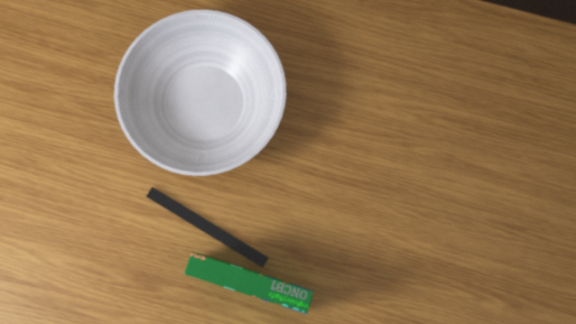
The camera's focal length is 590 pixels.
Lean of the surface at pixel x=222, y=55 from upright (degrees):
53°
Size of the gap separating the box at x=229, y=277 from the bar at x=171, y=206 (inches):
0.2 inches
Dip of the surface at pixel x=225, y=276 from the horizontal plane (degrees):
0°
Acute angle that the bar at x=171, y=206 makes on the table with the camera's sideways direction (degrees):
31°
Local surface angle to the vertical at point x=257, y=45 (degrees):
40°
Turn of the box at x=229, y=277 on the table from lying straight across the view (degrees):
18°
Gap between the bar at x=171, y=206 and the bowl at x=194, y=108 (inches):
1.5 inches
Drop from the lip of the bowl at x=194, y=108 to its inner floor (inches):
1.5 inches
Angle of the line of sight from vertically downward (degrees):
11°
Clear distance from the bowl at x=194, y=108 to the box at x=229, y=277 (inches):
2.9 inches
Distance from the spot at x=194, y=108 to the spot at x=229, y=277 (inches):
7.4 inches
